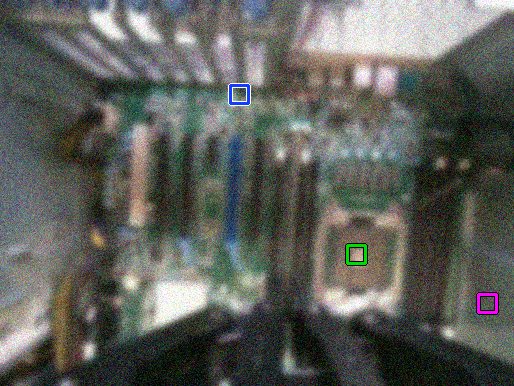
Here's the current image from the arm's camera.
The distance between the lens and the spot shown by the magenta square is 0.254 m.
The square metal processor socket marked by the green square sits 0.282 m from the camera.
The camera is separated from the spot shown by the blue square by 0.275 m.
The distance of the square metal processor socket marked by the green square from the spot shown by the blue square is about 0.176 m.
